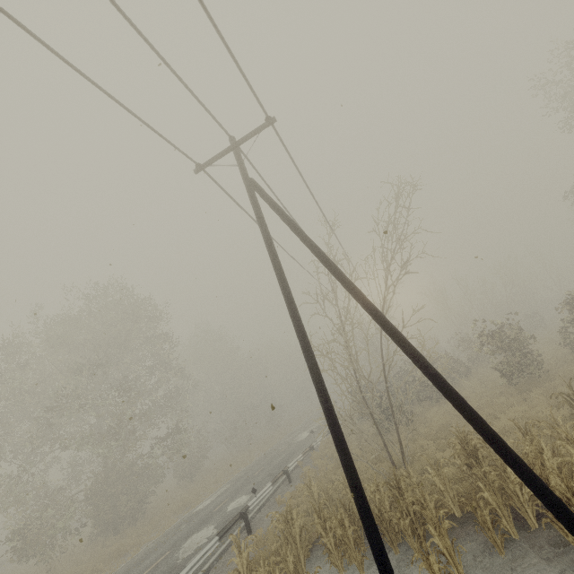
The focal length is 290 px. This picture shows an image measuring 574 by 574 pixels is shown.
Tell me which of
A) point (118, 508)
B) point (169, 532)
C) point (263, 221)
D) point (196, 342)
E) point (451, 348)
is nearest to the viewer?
point (263, 221)

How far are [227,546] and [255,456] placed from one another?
20229 mm

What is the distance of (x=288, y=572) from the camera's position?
804cm

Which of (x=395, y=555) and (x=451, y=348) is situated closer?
(x=395, y=555)

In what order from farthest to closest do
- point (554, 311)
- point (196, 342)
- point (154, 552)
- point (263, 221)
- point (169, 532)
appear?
point (554, 311) → point (196, 342) → point (169, 532) → point (154, 552) → point (263, 221)

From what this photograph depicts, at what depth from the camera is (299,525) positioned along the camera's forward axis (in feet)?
30.0

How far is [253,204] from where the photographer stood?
8.10m

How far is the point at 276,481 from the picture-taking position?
53.6 feet

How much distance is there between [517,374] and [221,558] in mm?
16566

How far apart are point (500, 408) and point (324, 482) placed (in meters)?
9.13

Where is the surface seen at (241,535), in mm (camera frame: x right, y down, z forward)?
(-1978, 10867, 12531)

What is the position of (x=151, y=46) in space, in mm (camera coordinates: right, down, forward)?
(-2724, -4828, 5754)

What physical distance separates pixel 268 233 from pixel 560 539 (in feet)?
31.6

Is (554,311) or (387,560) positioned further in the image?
(554,311)

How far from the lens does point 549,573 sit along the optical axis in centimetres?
566

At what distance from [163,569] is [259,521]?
417 cm

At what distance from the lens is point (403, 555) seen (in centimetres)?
777

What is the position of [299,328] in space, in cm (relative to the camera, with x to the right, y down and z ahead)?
(29, 101, 695)

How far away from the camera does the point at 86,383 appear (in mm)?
18141

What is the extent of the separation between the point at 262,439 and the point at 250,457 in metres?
11.4

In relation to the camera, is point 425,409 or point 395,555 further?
point 425,409
